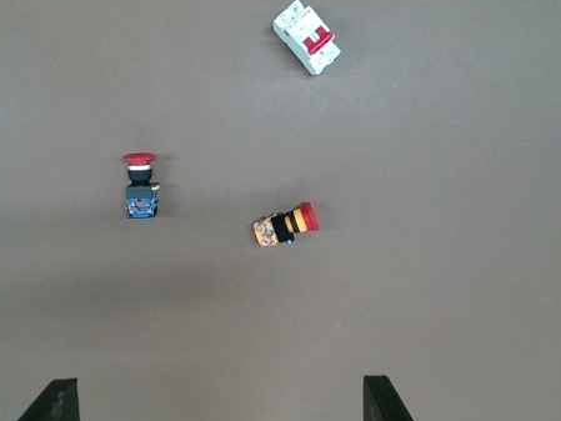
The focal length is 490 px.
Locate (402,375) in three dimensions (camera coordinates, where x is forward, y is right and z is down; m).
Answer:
(0.665, 0.165, 0.224)

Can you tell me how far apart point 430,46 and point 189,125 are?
1.017ft

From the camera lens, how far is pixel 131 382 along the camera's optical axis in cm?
64.9

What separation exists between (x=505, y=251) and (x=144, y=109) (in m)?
0.497

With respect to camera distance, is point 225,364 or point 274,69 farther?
point 225,364

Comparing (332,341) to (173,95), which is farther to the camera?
(332,341)

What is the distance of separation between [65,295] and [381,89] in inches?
19.14

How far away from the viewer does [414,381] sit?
66.8 centimetres

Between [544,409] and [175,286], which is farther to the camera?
[544,409]

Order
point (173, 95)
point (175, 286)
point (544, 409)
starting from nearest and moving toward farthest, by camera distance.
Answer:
point (173, 95), point (175, 286), point (544, 409)

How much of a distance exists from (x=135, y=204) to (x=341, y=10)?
34.2cm

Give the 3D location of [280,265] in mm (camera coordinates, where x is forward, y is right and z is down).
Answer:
(632, -1, 72)

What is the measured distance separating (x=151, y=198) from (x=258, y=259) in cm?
15.7

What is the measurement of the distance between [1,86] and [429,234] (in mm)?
571

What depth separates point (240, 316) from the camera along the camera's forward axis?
25.22 inches

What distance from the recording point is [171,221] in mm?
616

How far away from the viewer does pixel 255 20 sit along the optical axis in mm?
581

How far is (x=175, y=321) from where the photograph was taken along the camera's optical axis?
0.637 meters

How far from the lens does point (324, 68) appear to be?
0.594 meters

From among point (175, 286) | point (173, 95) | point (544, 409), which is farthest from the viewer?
point (544, 409)

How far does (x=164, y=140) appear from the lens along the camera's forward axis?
23.57 inches

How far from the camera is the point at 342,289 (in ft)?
2.104

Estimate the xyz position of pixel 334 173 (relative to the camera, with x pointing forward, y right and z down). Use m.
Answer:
(0.616, 0.067, -0.047)
